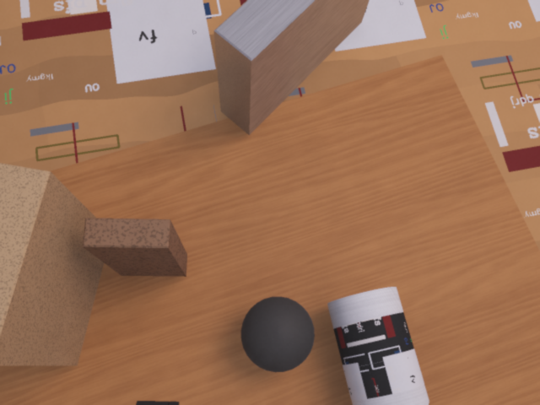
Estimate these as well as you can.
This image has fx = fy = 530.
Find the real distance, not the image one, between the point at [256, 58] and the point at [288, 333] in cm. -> 14.9
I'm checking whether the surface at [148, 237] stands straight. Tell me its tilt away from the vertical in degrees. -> 90
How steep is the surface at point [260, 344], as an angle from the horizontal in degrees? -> 37
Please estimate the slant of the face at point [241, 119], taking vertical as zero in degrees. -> 0
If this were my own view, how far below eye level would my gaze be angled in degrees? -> 73
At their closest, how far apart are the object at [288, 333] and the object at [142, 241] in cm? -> 4.6
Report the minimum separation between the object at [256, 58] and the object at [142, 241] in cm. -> 9.2
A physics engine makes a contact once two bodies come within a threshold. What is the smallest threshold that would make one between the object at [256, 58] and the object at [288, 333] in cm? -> 11.4
